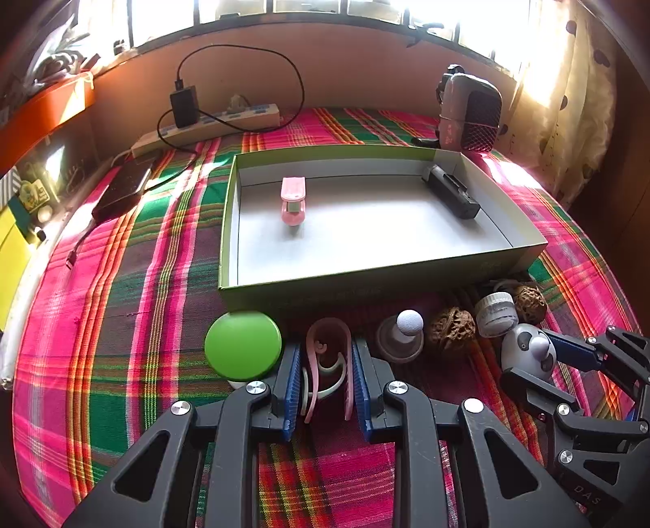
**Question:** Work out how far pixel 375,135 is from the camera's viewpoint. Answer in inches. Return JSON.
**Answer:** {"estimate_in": 12.9}

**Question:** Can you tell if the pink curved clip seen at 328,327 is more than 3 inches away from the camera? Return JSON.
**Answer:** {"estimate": true}

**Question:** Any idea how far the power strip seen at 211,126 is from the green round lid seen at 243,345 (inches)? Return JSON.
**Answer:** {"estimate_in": 14.1}

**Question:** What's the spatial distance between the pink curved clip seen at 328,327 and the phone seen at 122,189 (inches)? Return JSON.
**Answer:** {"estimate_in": 11.3}

